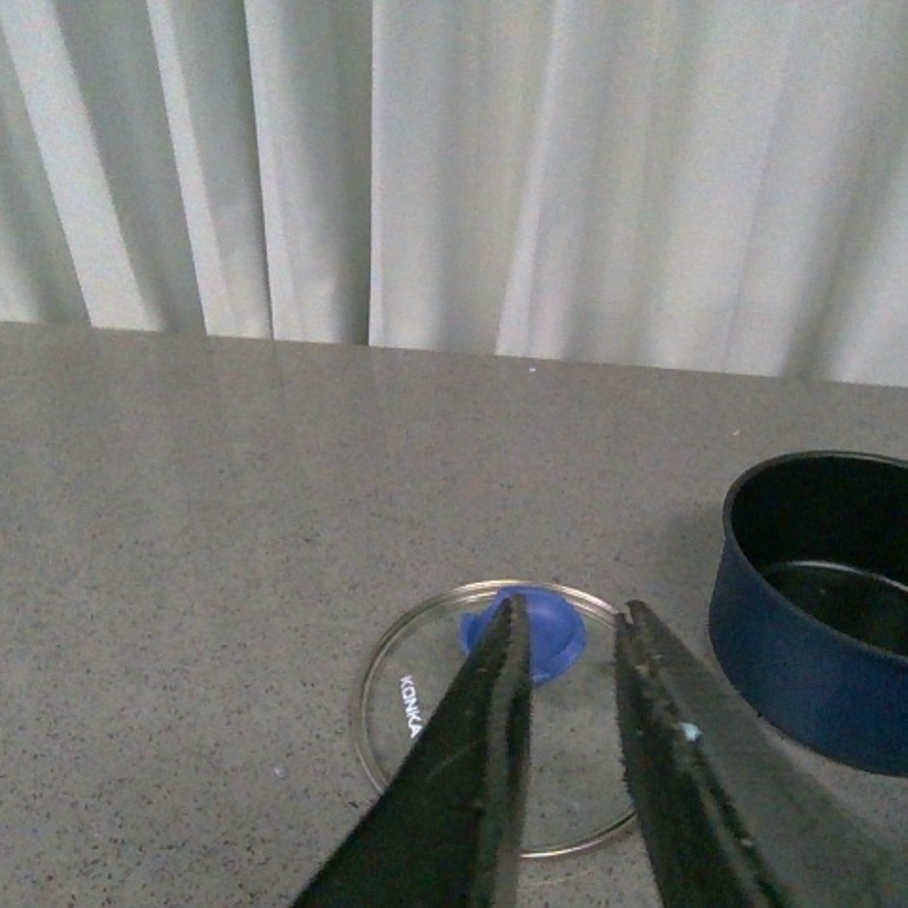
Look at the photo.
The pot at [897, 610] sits 42.3cm from the gripper's fingertips.
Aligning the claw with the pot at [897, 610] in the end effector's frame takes 23.2cm to the right and 23.1cm down.
